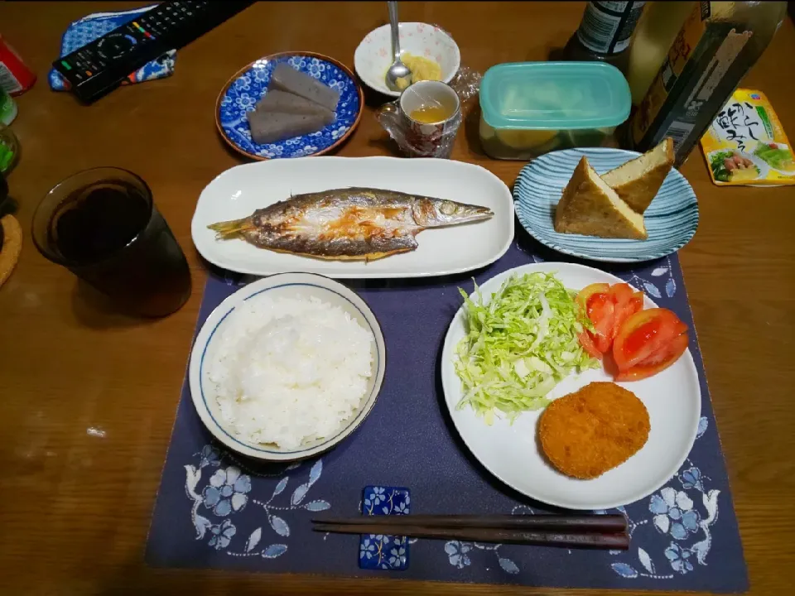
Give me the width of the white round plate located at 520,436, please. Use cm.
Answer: About 19.1 centimeters.
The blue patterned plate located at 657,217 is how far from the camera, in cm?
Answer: About 52.6 centimeters.
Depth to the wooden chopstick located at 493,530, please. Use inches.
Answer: About 15.6 inches.
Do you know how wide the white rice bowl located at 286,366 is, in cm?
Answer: About 15.1 centimeters.
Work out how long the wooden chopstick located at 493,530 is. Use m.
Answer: About 0.222 meters.
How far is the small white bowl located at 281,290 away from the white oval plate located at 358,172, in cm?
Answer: About 16.5 centimeters.
